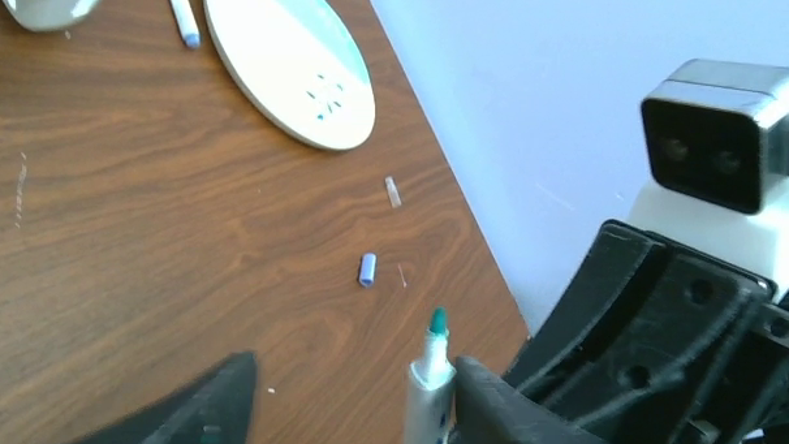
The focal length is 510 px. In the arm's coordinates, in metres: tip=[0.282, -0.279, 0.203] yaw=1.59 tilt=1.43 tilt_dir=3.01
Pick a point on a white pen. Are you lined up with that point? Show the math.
White pen: at (180, 4)
Going straight down, the gripper lands at: (352, 366)
Offset right in the picture ≈ -0.035 m
Offset up in the picture ≈ 0.337 m
Picture right, in the arm's axes = (cos(yaw), sin(yaw)) = (cos(1.59), sin(1.59)) = (-0.019, 1.000)
Picture up, in the arm's axes = (-sin(yaw), cos(yaw)) = (-1.000, -0.019)
Move = offset right · picture right + offset up · picture up = -0.035 · (-0.019, 1.000) + 0.337 · (-1.000, -0.019) = (-0.336, -0.041) m
Goal = tip + move = (0.282, -0.279) + (-0.336, -0.041) = (-0.054, -0.320) m
Length of the move = √((-0.336)² + (-0.041)²) = 0.338 m
Lined up (within 0.02 m)? 0.338 ≥ 0.02, so no
